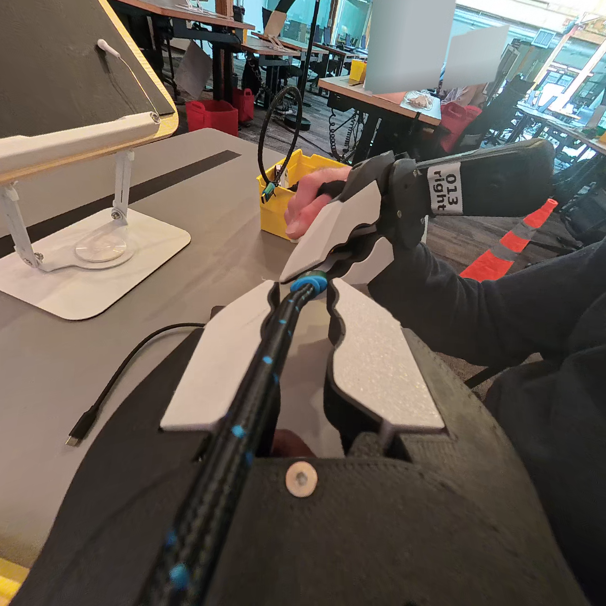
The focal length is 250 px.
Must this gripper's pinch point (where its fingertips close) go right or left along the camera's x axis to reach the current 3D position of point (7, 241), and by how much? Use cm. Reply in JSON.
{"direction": "left", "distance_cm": 42.9}

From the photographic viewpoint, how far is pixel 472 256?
2.084 metres

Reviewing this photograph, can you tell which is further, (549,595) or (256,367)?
(256,367)

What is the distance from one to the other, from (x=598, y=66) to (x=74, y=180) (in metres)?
7.732

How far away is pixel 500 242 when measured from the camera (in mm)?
1238

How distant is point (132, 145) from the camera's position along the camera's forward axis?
1.040 feet

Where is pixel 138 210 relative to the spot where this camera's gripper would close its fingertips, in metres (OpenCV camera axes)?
(-0.309, -0.163, 0.334)

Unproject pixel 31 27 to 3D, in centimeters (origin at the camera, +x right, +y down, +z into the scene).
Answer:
(-26.7, -27.2, 25.0)

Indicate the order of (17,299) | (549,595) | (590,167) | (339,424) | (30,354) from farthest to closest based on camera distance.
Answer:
(590,167)
(17,299)
(30,354)
(339,424)
(549,595)

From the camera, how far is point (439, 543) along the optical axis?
41mm

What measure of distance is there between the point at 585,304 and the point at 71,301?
2.090ft

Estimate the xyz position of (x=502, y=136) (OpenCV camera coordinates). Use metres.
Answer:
(3.690, -3.088, 4.707)

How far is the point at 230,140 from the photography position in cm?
80.7

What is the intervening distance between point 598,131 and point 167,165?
4996mm

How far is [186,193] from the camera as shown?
549mm

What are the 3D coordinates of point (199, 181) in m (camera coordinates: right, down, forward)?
(-0.241, -0.286, 0.595)

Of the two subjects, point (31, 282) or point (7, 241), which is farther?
point (7, 241)

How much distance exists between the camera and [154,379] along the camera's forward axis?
74 millimetres

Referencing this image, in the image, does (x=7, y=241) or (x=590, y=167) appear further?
(x=590, y=167)

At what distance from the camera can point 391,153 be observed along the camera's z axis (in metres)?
0.191

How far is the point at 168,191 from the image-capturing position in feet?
1.776

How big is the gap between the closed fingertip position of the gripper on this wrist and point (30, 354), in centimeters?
33.0

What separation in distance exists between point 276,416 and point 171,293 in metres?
0.232

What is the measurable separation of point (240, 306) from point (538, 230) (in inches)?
149.67

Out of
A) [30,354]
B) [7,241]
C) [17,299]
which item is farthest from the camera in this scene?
[7,241]

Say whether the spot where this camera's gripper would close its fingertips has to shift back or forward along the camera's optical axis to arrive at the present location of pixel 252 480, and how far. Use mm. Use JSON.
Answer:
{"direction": "back", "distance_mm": 94}

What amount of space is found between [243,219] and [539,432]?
0.539 metres
